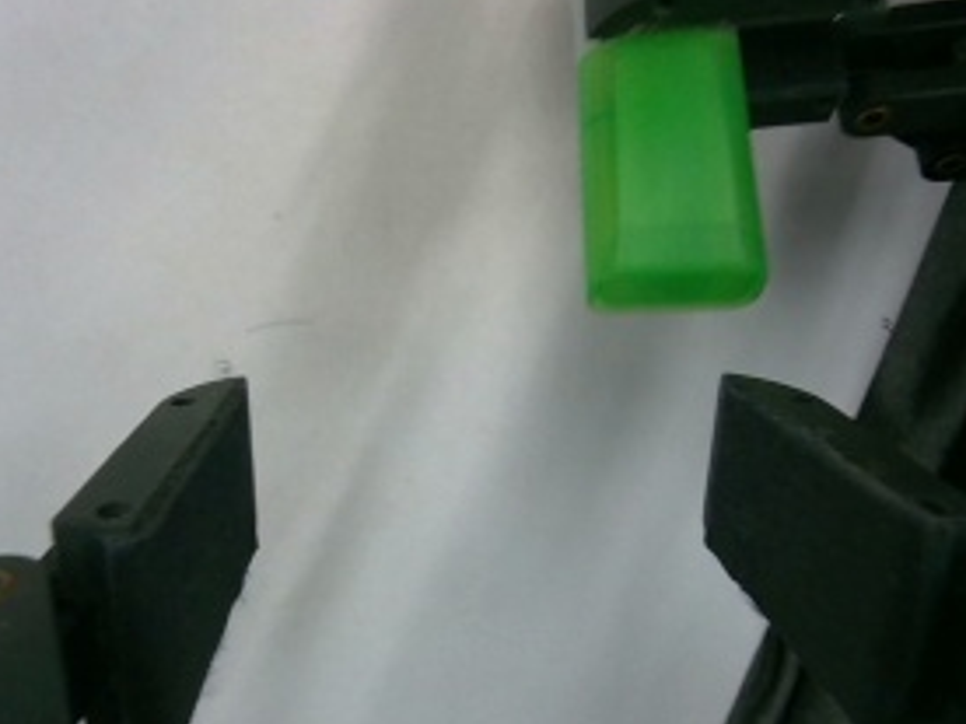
[request] In the real world, how long is the green highlighter at column 673, row 229? No need to be exact.
[reply] about 4 cm
[request] distance camera the green highlighter at column 673, row 229
No need to be exact.
[reply] about 11 cm
[request] Is the green highlighter at column 673, row 229 small enough across to fit a 1.1 cm opening?
[reply] no
